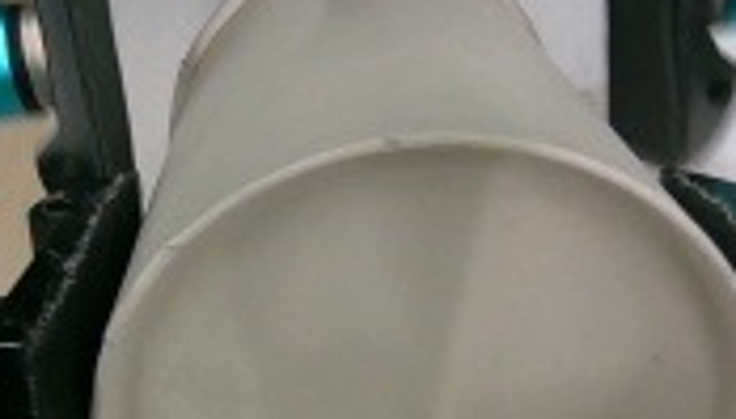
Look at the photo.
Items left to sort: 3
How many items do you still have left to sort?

I have 3 items left to sort.

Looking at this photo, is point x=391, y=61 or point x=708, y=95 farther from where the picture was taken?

Comparing point x=391, y=61 with point x=708, y=95, the object at greater depth is point x=708, y=95.

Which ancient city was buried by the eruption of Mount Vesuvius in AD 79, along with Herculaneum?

Pompeii

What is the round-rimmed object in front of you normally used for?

Holding drinks

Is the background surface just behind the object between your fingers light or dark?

Light, a whitish colour

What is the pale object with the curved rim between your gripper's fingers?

It is a cup.

